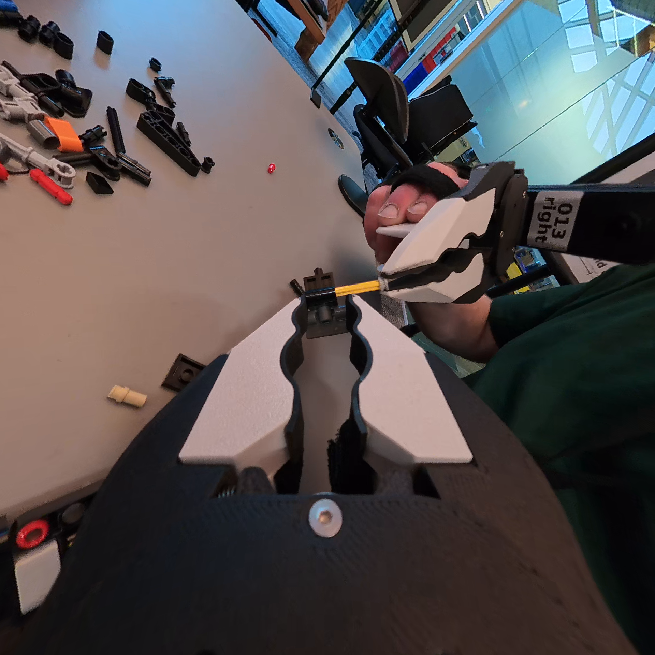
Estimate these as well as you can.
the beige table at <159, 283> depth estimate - 138 mm
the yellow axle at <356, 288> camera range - 139 mm
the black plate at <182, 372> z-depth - 127 mm
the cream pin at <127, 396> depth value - 106 mm
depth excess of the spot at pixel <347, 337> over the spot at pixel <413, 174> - 59 mm
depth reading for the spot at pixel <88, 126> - 145 mm
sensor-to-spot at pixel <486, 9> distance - 3486 mm
